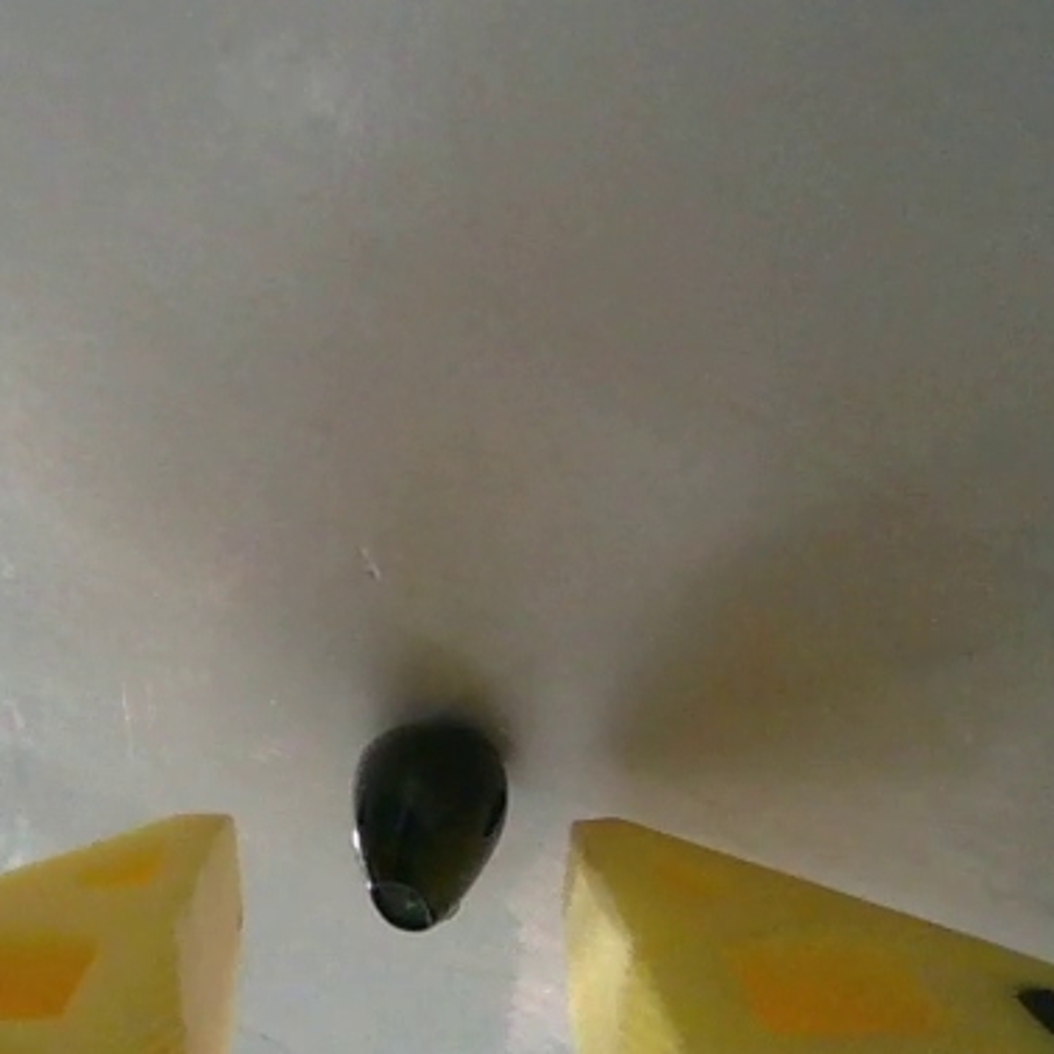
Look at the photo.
Prompt: Teleop here, how wide is the small black earbud at (433, 773) so I can set the jaws?
Response: Roughly 1.2 cm.

Prompt: For this image, determine the depth of the small black earbud at (433, 773).
Response: Roughly 9.1 cm.

